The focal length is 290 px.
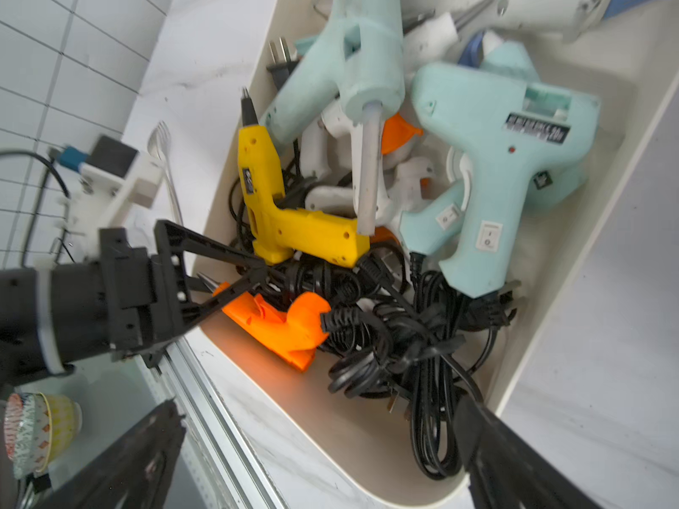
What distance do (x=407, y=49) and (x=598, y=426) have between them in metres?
0.26

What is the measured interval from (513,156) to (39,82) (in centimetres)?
69.5

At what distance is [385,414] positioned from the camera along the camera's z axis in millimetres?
231

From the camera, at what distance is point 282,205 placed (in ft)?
0.78

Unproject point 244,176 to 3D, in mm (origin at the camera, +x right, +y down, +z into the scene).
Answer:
(-81, -62, 235)

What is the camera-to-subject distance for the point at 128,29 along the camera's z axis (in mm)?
485

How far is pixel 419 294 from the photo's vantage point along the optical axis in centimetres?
19.8

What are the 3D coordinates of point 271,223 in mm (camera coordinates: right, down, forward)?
(-57, -24, 235)

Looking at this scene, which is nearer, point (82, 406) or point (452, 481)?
point (452, 481)

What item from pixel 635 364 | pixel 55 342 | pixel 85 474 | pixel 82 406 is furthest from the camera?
pixel 82 406

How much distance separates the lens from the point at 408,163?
23.1 cm

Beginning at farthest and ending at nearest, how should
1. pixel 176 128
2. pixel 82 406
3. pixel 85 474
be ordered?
pixel 82 406
pixel 176 128
pixel 85 474

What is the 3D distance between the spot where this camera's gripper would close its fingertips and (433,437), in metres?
0.11

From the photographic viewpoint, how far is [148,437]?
2.95 inches

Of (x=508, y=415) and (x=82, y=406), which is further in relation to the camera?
(x=82, y=406)

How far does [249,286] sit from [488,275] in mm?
165

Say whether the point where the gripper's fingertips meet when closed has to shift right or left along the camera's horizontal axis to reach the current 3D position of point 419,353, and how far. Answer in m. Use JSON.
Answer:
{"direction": "right", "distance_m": 0.053}

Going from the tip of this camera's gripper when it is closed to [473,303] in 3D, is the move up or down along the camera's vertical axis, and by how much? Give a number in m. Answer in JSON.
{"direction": "up", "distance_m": 0.022}

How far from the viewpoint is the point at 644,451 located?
17.8cm

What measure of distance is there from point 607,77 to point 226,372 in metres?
0.42

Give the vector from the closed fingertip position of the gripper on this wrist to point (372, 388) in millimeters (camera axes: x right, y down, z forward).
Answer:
(29, 42, 117)

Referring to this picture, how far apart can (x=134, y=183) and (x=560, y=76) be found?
319mm

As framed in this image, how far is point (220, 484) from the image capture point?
0.33 m

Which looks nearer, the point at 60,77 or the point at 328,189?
the point at 328,189

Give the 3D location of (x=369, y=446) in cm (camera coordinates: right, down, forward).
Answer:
(2.0, 12.1, 19.5)

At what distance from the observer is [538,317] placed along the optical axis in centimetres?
15.5

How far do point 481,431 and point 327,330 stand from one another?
13.4 cm
